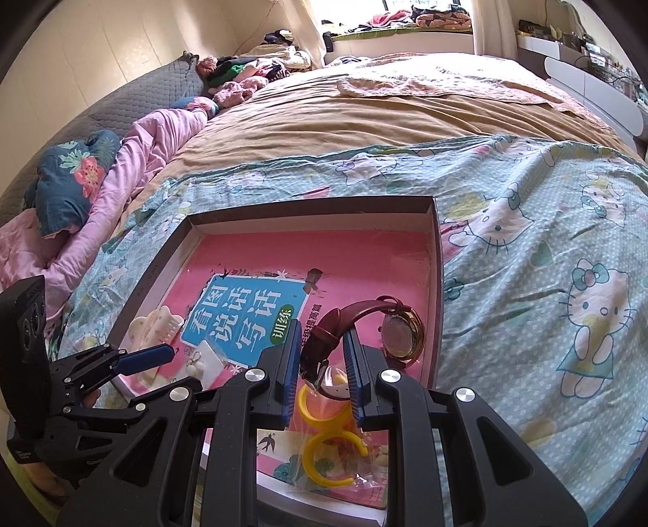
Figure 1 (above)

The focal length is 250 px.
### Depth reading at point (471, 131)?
around 30.3 centimeters

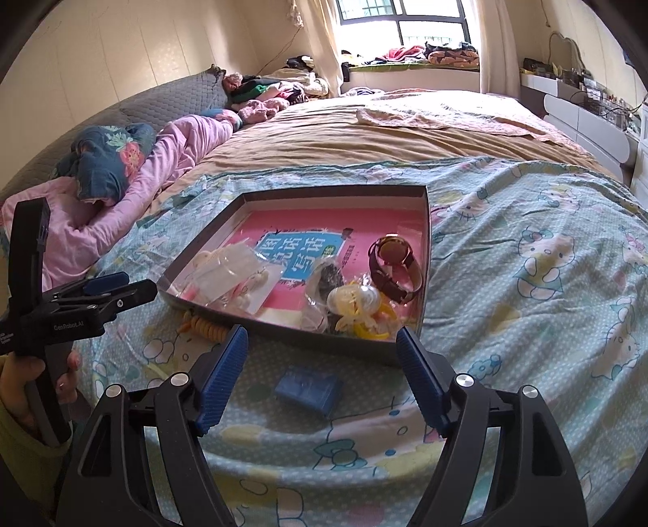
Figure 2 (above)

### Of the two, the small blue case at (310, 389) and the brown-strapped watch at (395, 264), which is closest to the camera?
the small blue case

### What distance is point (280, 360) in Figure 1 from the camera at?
around 8.8 centimeters

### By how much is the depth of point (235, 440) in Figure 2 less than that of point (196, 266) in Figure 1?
13.2 centimeters

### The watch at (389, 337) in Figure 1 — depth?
around 14.4 centimeters

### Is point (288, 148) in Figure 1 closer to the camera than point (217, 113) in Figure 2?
yep

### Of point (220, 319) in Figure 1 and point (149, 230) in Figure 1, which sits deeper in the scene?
point (149, 230) in Figure 1

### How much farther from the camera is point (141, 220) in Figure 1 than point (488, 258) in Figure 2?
25.0 centimeters

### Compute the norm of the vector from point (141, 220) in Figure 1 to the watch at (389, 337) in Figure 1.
around 59.6 centimeters

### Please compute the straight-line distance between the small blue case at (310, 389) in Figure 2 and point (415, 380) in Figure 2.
around 9.3 centimeters

